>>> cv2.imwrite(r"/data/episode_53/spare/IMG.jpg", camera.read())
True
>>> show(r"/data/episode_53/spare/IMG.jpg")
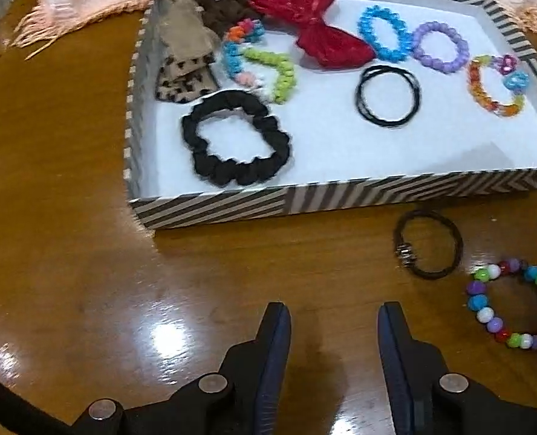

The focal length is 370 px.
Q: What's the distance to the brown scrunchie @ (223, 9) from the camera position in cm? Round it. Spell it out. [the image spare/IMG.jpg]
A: twenty-five centimetres
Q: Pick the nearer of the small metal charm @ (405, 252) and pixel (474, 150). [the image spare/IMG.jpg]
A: the small metal charm @ (405, 252)
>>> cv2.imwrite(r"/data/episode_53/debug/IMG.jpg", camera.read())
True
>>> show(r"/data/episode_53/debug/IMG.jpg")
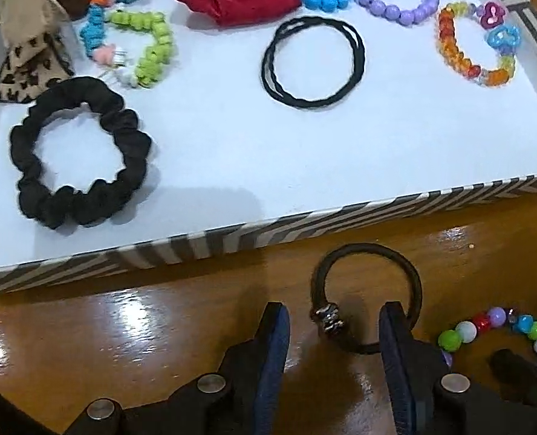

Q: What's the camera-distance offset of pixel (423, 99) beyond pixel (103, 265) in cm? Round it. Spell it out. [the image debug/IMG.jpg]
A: seven centimetres
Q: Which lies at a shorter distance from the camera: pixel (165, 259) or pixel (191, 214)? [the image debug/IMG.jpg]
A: pixel (165, 259)
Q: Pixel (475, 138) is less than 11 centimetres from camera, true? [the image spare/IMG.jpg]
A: no
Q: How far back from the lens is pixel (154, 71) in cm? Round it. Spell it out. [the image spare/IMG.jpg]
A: twenty-three centimetres
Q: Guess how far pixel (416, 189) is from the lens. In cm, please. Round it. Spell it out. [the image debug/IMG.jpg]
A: fifteen centimetres
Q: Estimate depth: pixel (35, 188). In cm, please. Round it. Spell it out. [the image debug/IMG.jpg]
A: thirteen centimetres
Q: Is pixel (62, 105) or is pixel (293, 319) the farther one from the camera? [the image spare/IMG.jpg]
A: pixel (62, 105)
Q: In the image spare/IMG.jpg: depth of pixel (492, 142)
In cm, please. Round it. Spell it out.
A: twenty-four centimetres
